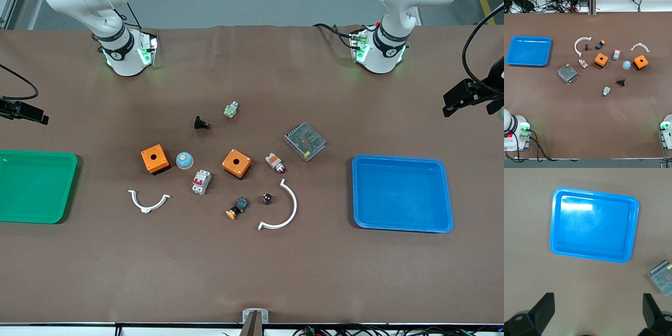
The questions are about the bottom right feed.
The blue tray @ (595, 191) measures 13.2 inches across.
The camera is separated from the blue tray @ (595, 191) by 23.6 inches.
